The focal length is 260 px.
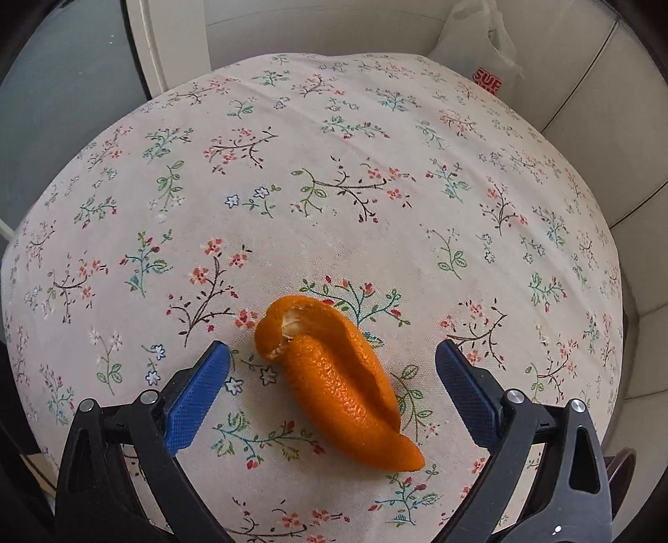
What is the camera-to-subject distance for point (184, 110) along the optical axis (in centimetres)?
17.5

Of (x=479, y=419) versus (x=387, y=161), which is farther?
(x=387, y=161)

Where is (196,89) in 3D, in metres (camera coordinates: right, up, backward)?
(-0.144, 0.192, -0.189)

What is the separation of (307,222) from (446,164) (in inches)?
4.98

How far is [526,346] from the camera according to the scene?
13.3cm

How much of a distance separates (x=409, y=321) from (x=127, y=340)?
0.518 feet

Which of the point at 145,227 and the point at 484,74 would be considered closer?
the point at 145,227

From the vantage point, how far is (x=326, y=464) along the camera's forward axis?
0.100 metres

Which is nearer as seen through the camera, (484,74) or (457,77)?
(457,77)

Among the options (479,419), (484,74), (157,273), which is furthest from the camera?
(484,74)

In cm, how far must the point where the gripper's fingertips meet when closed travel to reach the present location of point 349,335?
3.2

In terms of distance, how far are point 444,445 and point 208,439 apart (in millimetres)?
122

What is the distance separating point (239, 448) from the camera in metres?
0.097

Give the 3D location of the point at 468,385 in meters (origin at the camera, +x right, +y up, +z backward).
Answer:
(0.048, -0.040, -0.077)

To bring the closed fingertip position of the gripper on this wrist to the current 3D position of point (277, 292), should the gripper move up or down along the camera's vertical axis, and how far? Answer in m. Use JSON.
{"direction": "up", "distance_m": 0.027}

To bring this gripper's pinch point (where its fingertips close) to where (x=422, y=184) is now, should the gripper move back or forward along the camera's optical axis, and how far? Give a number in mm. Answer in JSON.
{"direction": "forward", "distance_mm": 38}

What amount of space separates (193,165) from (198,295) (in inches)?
3.80

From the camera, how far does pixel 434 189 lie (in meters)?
0.168

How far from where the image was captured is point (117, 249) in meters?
0.123

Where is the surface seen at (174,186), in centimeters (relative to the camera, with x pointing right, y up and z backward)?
(-10.9, 5.8, -14.4)

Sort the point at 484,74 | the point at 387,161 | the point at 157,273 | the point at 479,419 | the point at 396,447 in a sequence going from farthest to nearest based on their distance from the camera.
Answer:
the point at 484,74
the point at 387,161
the point at 157,273
the point at 396,447
the point at 479,419

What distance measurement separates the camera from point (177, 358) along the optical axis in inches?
4.27

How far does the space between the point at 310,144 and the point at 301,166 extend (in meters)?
0.024

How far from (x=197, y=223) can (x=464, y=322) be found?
0.546 ft

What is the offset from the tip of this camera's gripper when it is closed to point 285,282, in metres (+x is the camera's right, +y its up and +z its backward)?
(-0.026, 0.031, -0.001)

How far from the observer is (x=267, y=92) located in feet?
0.627

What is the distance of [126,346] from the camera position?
104 millimetres
